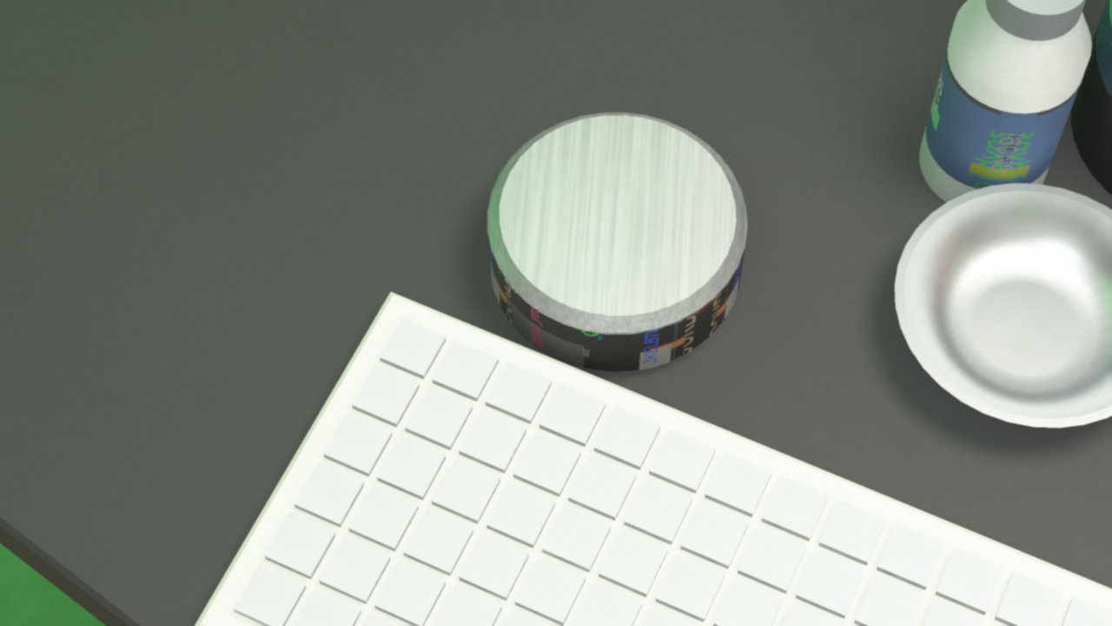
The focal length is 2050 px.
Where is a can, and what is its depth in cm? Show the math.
Position in the image: (616, 242)
Edges: (617, 112), (617, 372)
Size in the image = 372 - 112 = 260 px
Real size ≈ 8.8 cm
Distance = focal length · real size / size in the image = 2050 · 8.8 / 260 = 69.4 cm
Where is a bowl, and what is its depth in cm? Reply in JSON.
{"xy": [1014, 303], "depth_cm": 68.4}
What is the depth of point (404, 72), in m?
0.736
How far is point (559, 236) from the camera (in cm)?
66.1
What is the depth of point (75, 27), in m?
0.747
